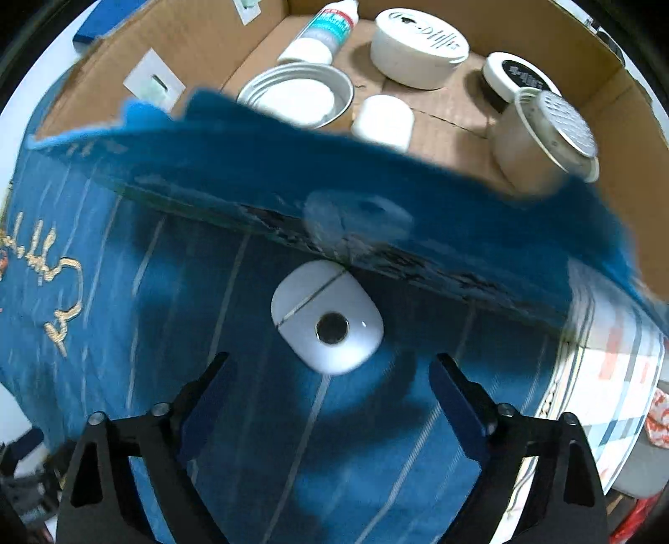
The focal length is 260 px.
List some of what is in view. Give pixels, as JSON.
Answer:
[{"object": "checked cloth", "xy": [618, 377]}, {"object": "spray bottle", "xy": [321, 32]}, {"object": "cardboard box", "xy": [618, 122]}]

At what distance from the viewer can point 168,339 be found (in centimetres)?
11.7

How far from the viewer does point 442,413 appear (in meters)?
0.11

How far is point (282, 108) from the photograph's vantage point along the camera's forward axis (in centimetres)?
12.0

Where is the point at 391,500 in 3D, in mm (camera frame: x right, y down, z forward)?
(34, 125, 107)

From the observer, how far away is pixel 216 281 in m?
0.12

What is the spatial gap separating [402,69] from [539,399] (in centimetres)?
22.4

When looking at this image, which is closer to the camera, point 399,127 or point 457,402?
point 457,402

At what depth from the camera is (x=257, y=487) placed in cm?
11.0

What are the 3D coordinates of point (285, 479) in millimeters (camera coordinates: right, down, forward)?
(-26, 107, 110)

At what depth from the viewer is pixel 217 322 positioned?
4.60 inches

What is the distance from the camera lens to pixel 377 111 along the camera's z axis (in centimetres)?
11.6

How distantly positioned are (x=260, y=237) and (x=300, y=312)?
0.135 ft

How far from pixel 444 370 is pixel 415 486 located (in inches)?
3.17

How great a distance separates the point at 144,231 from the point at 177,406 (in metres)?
0.11

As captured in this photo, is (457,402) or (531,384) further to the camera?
(531,384)

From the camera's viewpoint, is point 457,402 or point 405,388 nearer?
point 457,402

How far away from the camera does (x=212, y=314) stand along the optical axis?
0.384 ft
